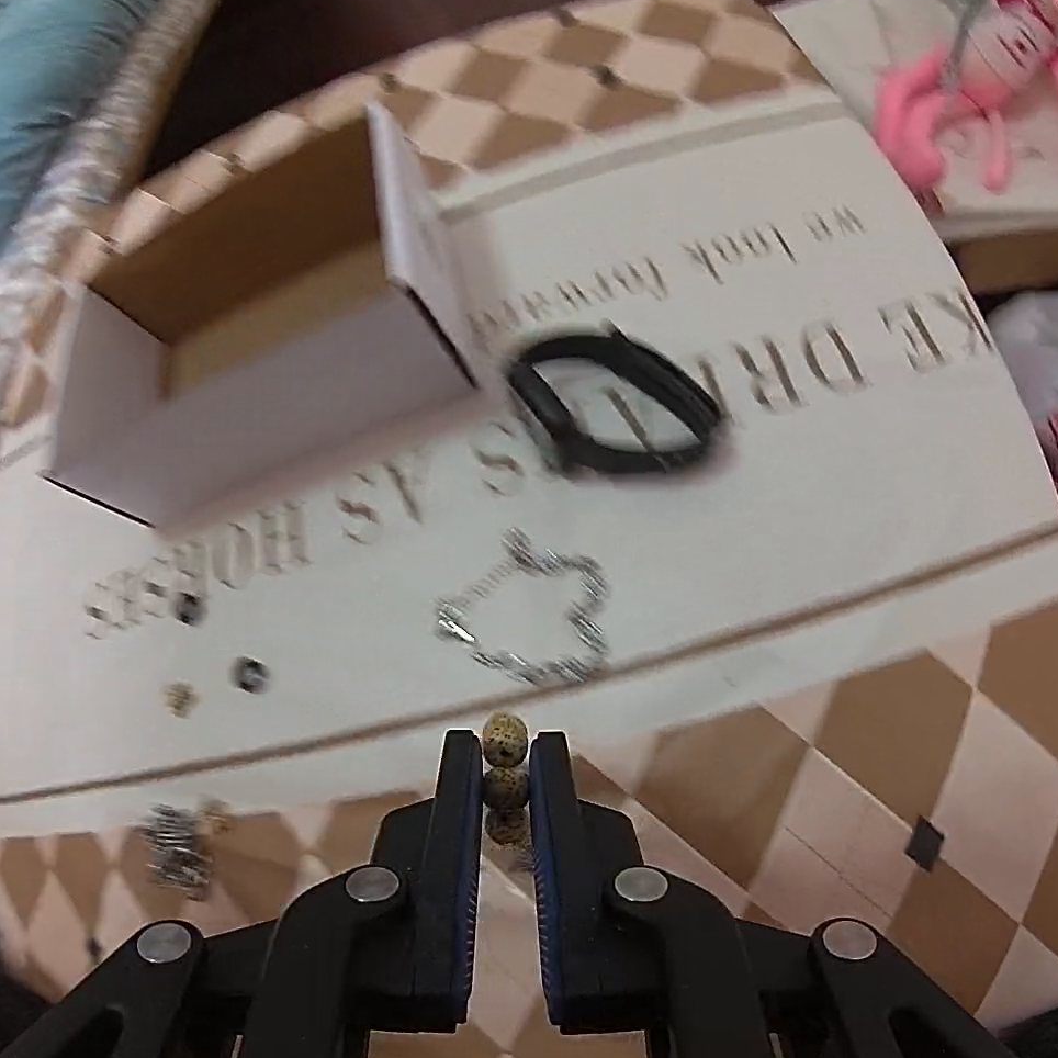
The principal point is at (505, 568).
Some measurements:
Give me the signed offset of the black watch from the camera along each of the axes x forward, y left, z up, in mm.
(233, -42, 81)
